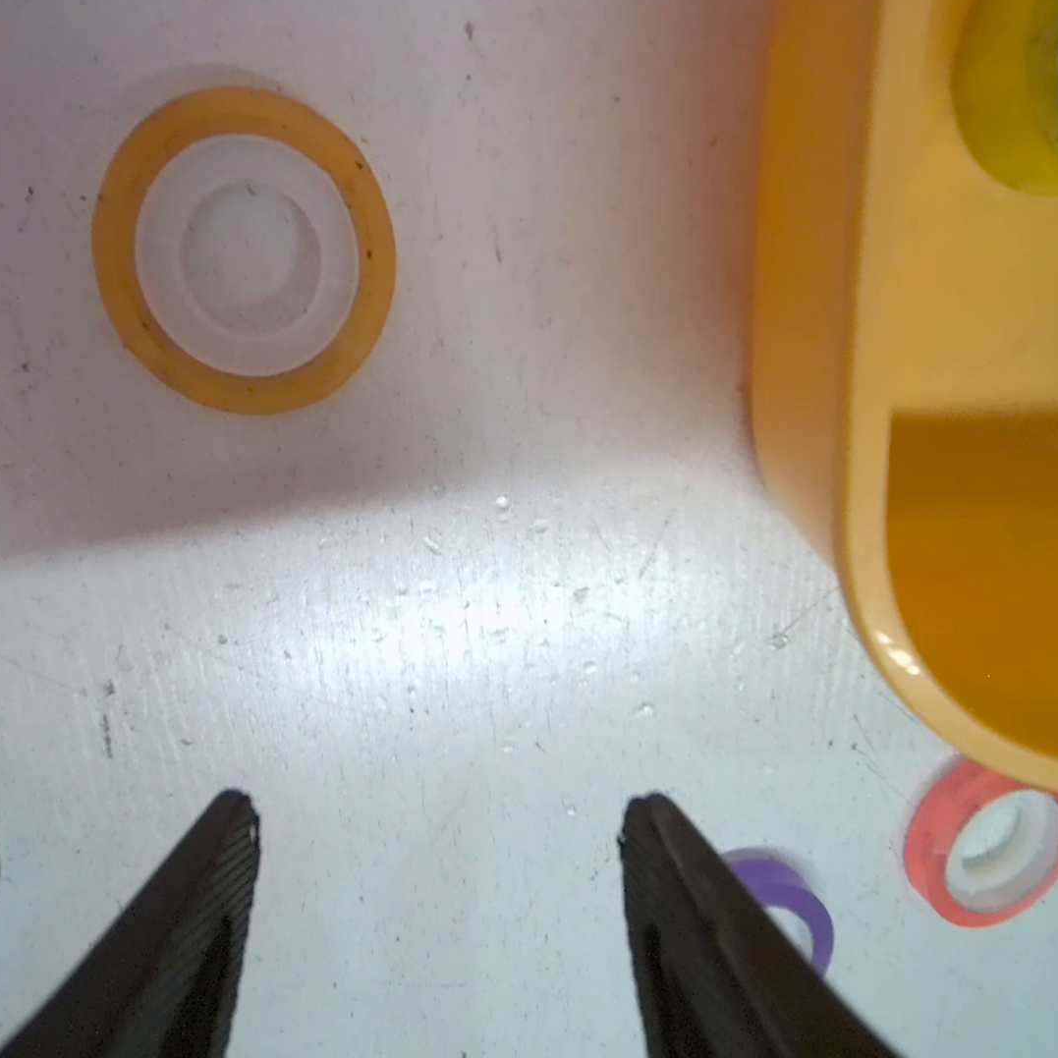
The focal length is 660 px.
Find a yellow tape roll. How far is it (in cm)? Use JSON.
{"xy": [233, 114], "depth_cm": 11.6}
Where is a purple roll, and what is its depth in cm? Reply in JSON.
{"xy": [770, 879], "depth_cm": 18.3}
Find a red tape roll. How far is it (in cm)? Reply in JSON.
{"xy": [986, 888], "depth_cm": 20.4}
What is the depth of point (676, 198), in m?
0.14
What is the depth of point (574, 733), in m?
0.17
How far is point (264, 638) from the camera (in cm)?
14.6
